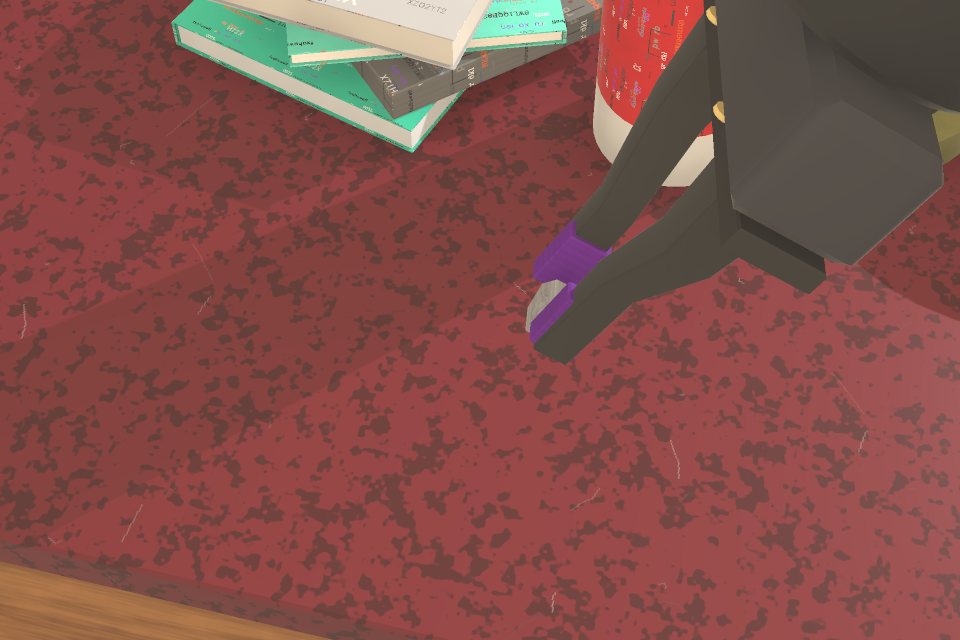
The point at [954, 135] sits eighty-four centimetres from the camera.
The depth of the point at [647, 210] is eighty-five centimetres.
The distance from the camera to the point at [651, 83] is eighty centimetres.
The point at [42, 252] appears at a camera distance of eighty-three centimetres.
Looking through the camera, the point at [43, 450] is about seventy-six centimetres away.
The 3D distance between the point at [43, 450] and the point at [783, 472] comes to thirty-six centimetres.
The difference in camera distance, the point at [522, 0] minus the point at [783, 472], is twelve centimetres.
